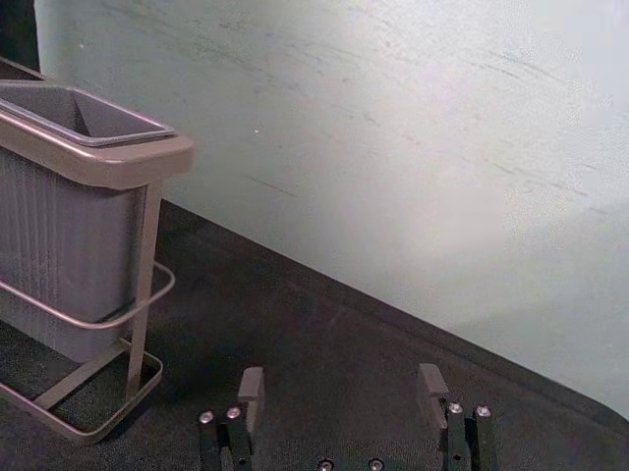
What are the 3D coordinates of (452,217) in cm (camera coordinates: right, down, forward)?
(23.5, -3.2, 65.5)

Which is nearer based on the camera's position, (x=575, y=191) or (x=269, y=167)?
(x=575, y=191)

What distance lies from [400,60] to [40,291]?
0.574 m

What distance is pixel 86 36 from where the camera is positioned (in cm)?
75.1

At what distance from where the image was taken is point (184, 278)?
353mm

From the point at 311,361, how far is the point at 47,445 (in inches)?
6.92

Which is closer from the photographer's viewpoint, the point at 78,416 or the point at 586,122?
the point at 78,416

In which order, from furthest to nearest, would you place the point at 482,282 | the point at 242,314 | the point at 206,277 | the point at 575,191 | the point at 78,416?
the point at 482,282
the point at 575,191
the point at 206,277
the point at 242,314
the point at 78,416

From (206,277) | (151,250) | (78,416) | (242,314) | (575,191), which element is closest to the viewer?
(151,250)

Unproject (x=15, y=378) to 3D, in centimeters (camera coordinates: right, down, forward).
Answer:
(-17.4, 8.3, 22.3)

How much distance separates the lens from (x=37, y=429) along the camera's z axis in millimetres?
203

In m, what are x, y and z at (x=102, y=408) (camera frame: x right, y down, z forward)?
(-0.123, 0.101, 0.223)

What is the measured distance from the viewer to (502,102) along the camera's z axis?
0.572 m

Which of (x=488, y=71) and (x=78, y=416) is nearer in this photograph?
(x=78, y=416)

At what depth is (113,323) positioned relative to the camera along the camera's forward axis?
0.176m

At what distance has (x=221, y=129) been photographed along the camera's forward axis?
0.730 m

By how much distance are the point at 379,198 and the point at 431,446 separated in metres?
0.461

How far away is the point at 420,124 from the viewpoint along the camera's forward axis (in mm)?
619

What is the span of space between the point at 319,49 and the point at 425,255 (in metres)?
0.394

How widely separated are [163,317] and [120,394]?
0.254 ft

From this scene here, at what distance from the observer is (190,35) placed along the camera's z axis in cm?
68.5

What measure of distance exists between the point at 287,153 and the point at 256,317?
432 millimetres

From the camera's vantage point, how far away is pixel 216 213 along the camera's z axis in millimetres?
803
